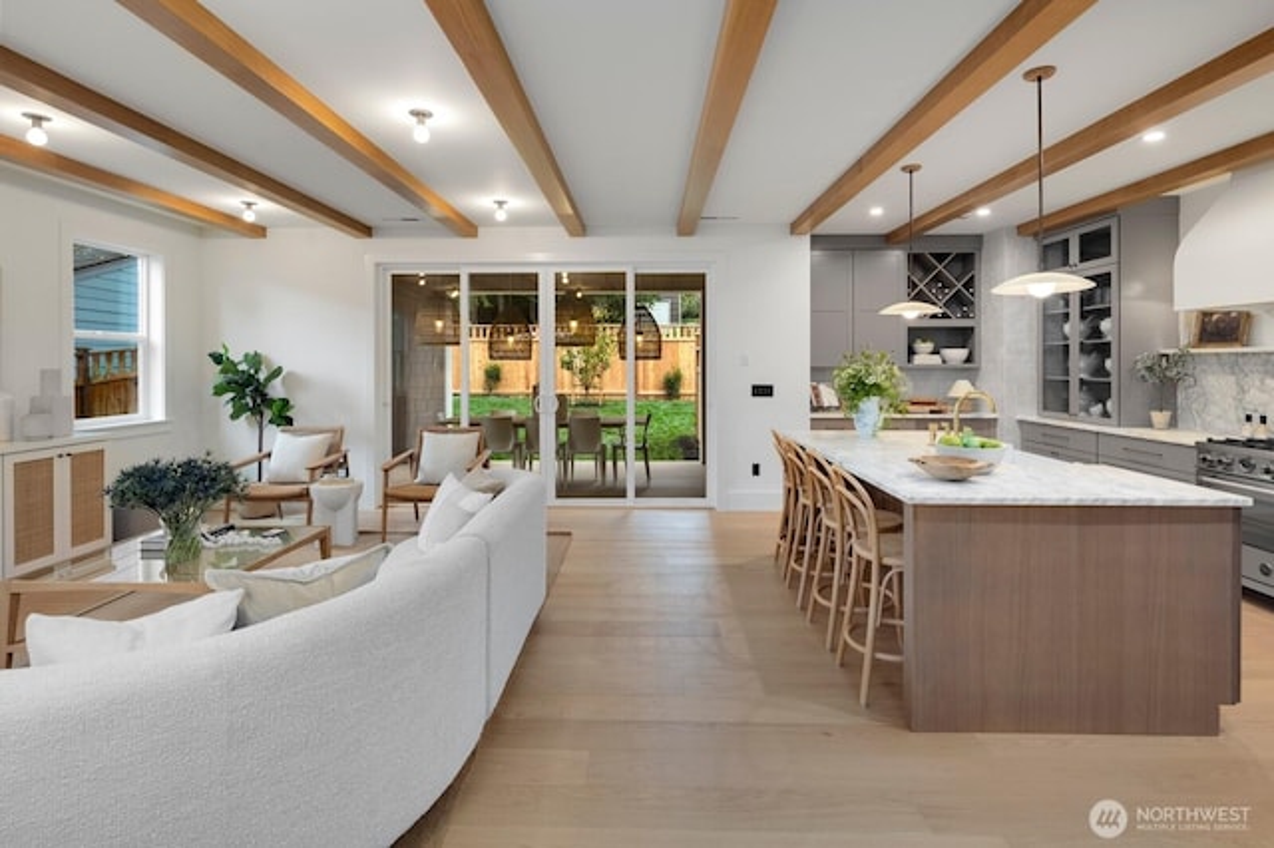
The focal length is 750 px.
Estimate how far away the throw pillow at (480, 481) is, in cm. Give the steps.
Endpoints: (465, 474), (505, 488)
True size ≈ 21.3 cm
Apparent size = √((505 − 465)² + (488 − 474)²) = 42 px
Distance = focal length × true size / apparent size = 750 × 21.3 / 42 = 380.4 cm
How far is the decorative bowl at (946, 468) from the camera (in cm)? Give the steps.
Endpoints: (910, 462), (991, 468)
True size ≈ 30.5 cm
Apparent size = √((991 − 910)² + (468 − 462)²) = 81 px
Distance = focal length × true size / apparent size = 750 × 30.5 / 81 = 282.4 cm
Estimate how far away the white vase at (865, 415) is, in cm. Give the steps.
Endpoints: (868, 397), (868, 438)
True size ≈ 25.8 cm
Apparent size = 438 − 397 = 41 px
Distance = focal length × true size / apparent size = 750 × 25.8 / 41 = 472.0 cm
